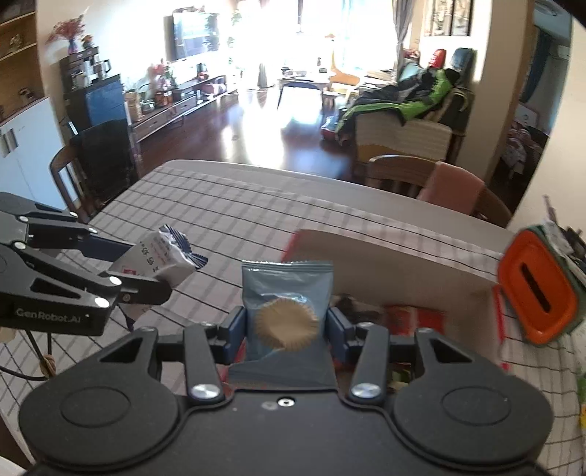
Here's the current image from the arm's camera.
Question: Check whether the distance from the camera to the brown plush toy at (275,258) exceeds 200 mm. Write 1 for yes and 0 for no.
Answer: I don't see the brown plush toy anywhere in the frame.

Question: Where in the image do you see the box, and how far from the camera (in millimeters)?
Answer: (396,264), 318 mm

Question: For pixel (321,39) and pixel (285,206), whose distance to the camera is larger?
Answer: Checking pixel (321,39) against pixel (285,206), the farther from the camera turns out to be pixel (321,39).

